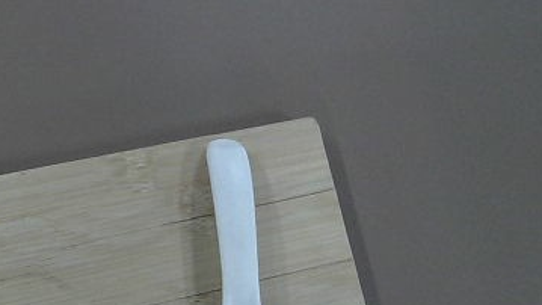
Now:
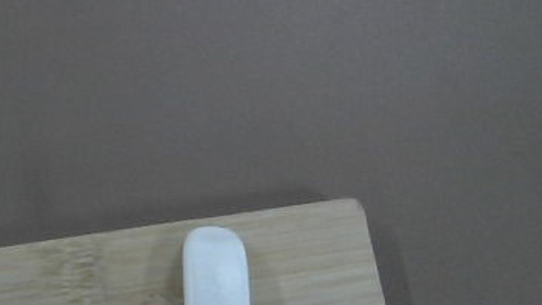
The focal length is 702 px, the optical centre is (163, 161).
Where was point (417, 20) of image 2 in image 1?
out of view
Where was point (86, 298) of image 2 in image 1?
[143, 189]
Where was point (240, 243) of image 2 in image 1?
[243, 149]
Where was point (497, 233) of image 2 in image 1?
[403, 137]
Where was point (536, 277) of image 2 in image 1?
[428, 164]
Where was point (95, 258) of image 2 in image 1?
[147, 163]
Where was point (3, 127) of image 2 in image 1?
[69, 77]
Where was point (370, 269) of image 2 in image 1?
[323, 162]
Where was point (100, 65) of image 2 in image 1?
[133, 30]
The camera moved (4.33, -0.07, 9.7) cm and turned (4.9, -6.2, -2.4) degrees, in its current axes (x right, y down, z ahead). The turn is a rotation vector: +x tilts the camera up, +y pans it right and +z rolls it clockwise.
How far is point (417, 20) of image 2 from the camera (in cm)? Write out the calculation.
In image 1: out of view, so can't triangulate
Depth by eye: about 24.0 cm
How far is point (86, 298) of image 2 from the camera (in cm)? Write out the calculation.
In image 1: (143, 189)
Lens distortion: small
Corrected for the turn = (143, 189) rotated by (-4.9, 6.2, 2.4) degrees = (217, 250)
Shift in x = 217 - 86 = 131 px
Pixels from centre = 217 - 163 = 54 px
Depth = (focal length * move right - pixels from centre * move ahead) / shift = (702 * 4.33 - 54 * 9.7) / 131 = (3039.66 - 523.8) / 131 = 2515.86 / 131 = 19.2 cm
